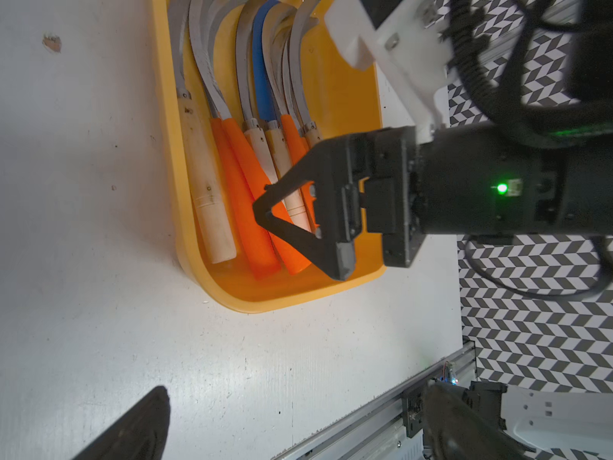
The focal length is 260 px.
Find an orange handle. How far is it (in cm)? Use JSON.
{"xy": [253, 235], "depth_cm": 24.4}
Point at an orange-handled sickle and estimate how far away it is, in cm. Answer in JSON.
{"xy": [297, 144], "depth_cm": 26.8}
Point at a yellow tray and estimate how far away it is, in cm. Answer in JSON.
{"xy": [343, 98], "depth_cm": 32.4}
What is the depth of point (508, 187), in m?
0.12
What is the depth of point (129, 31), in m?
0.20
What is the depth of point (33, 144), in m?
0.16
